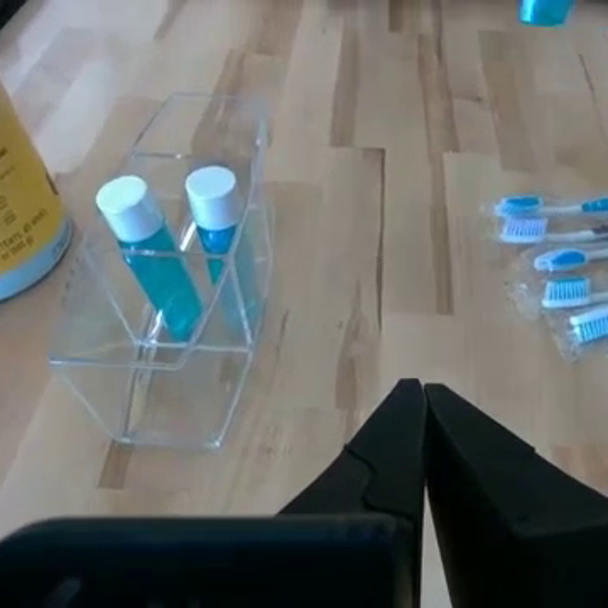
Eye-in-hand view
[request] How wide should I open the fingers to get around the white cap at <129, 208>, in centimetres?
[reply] 2.1 centimetres.
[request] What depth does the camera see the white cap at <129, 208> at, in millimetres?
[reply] 233 millimetres.
